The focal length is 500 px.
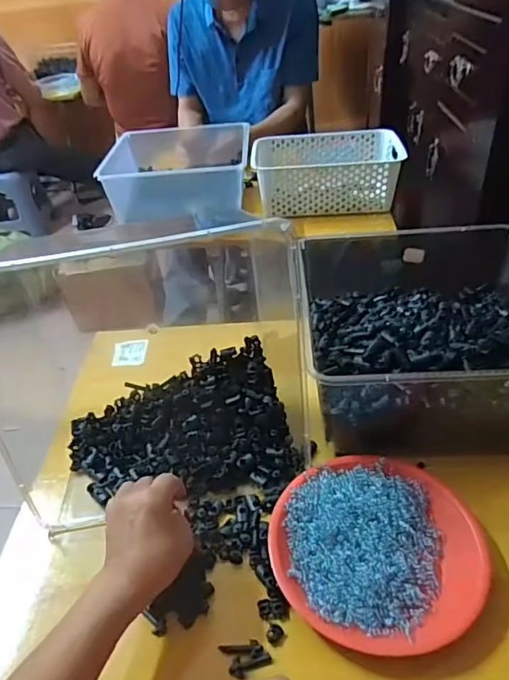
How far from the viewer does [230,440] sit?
573 mm

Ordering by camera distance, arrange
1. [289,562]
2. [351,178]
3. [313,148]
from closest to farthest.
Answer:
[289,562]
[351,178]
[313,148]

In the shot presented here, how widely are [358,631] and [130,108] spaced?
7.278 feet

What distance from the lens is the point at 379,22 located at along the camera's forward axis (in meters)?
1.807

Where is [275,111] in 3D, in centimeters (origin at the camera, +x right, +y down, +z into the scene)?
(6.2, -68.5, 155.4)

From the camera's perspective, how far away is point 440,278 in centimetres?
108.0

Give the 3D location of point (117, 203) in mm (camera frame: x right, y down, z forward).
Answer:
(-294, -291, 1084)

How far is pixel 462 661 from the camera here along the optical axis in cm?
40.8

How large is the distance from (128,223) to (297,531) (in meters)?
0.841

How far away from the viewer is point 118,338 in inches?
30.53

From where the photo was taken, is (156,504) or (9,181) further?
(9,181)

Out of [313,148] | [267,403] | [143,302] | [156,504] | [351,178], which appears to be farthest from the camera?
[143,302]

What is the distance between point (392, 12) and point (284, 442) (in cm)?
153.5

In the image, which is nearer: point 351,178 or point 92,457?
point 92,457

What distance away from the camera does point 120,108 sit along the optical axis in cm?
216.5

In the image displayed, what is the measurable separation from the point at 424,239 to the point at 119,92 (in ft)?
5.111

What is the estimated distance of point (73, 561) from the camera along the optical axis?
52.5 cm

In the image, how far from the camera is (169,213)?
3.798 ft

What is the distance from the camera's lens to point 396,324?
563mm

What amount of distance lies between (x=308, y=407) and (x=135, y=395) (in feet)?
0.783

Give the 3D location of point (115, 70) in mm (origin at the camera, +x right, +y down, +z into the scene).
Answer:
(-560, -1077, 2054)

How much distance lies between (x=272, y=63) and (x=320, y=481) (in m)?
1.357

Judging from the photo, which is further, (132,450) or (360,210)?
(360,210)
